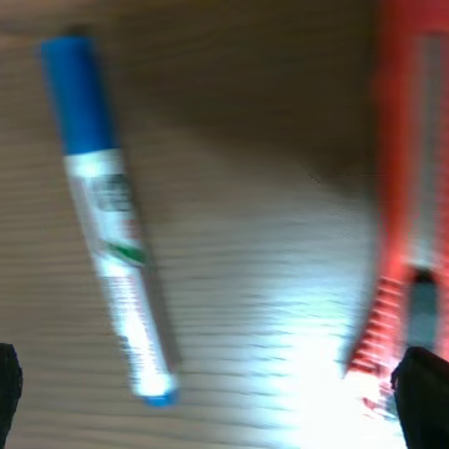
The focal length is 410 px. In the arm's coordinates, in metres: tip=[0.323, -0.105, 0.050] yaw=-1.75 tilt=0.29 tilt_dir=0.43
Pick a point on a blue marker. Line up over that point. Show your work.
Blue marker: pixel (94, 161)
Going straight down, the gripper lands at: (228, 280)
Error right in the picture ≈ -0.045 m
Error up in the picture ≈ 0.045 m
Picture right, in the arm's axes = (cos(yaw), sin(yaw)) = (cos(-1.75), sin(-1.75)) = (-0.178, -0.984)
Picture up, in the arm's axes = (-sin(yaw), cos(yaw)) = (0.984, -0.178)
Move = error right × picture right + error up × picture up = -0.045 × (-0.178, -0.984) + 0.045 × (0.984, -0.178) = (0.052, 0.036) m
Goal = tip + move = (0.323, -0.105) + (0.052, 0.036) = (0.375, -0.069) m
Distance to move = √(0.052² + 0.036²) = 0.063 m
Already lined up (within 0.02 m)? 0.063 ≥ 0.02, so no
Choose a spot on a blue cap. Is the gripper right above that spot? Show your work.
Blue cap: pixel (69, 60)
Going straight down, the gripper lands at: (228, 280)
Error right in the picture ≈ -0.053 m
Error up in the picture ≈ 0.077 m
Picture right, in the arm's axes = (cos(yaw), sin(yaw)) = (cos(-1.75), sin(-1.75)) = (-0.178, -0.984)
Picture up, in the arm's axes = (-sin(yaw), cos(yaw)) = (0.984, -0.178)
Move = error right × picture right + error up × picture up = -0.053 × (-0.178, -0.984) + 0.077 × (0.984, -0.178) = (0.085, 0.038) m
Goal = tip + move = (0.323, -0.105) + (0.085, 0.038) = (0.408, -0.067) m
Distance to move = √(0.085² + 0.038²) = 0.093 m
Lined up (within 0.02 m)? 0.093 ≥ 0.02, so no
